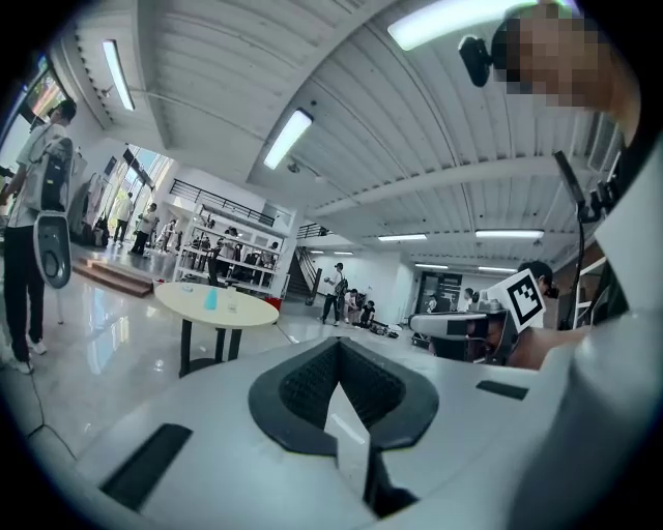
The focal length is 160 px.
Find the distance between pixel (401, 234) and the camera. (Unit: cm) Reply in plain English.
Somewhere near 339 cm.
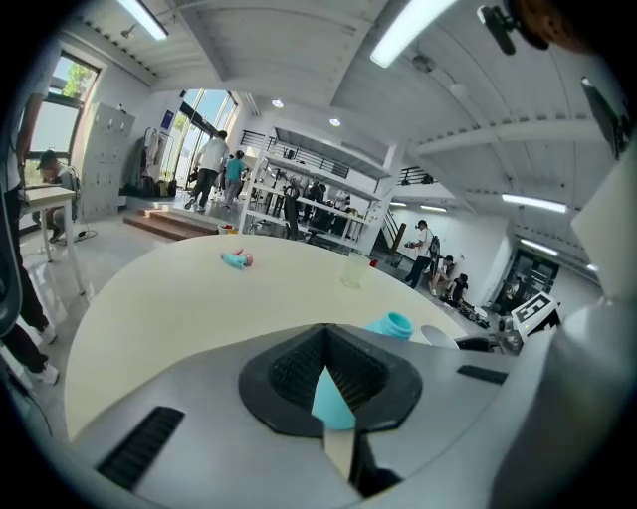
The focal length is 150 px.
Find the distance between pixel (296, 170) and the camera. (Unit: cm) Reply in plain English.
Somewhere near 212 cm.
